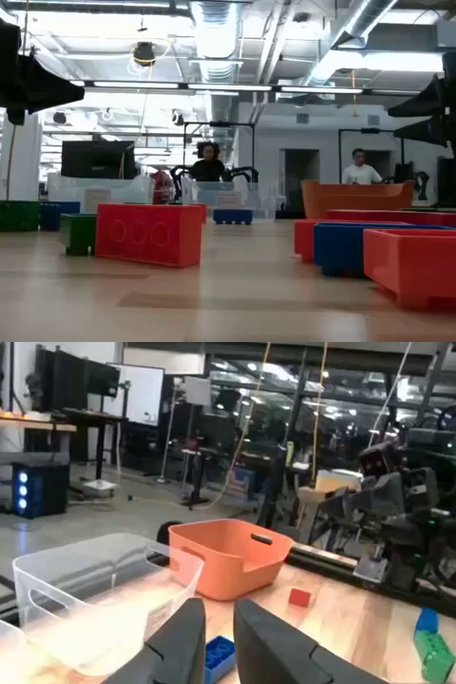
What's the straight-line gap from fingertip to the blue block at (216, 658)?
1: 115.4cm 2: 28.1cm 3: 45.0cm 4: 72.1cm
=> 2
